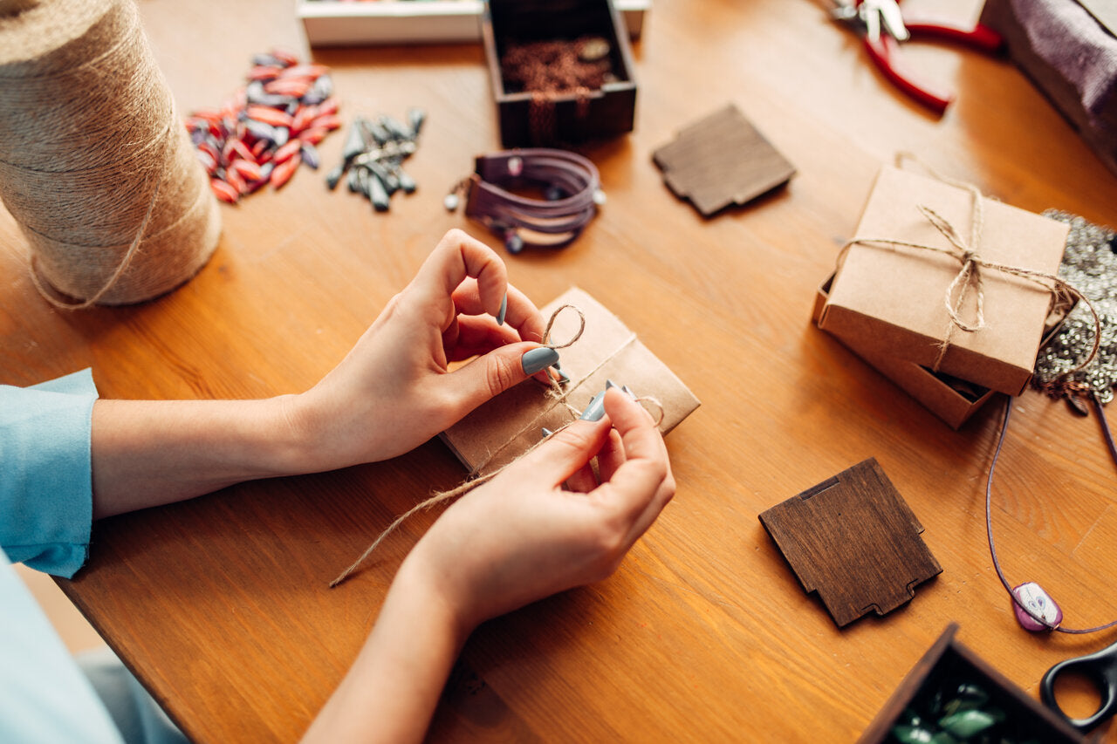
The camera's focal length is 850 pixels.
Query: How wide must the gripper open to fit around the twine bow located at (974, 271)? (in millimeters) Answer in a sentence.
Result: A grasp on the twine bow located at (974, 271) requires a jaw opening of about 82 mm.
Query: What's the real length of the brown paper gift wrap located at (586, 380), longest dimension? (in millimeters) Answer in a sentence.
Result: A ruler laid along the brown paper gift wrap located at (586, 380) would read about 102 mm.
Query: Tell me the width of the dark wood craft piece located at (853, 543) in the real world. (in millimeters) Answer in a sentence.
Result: Measured across, the dark wood craft piece located at (853, 543) comes to 68 mm.
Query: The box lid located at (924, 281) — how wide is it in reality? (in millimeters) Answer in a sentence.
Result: To fit around the box lid located at (924, 281), the fingers should spread 100 mm.
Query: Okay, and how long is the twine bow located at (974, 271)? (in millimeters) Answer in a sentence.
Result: The overall length of the twine bow located at (974, 271) works out to 126 mm.
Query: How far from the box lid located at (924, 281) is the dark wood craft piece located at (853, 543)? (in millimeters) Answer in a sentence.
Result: Between the dark wood craft piece located at (853, 543) and the box lid located at (924, 281), the distance is 129 mm.
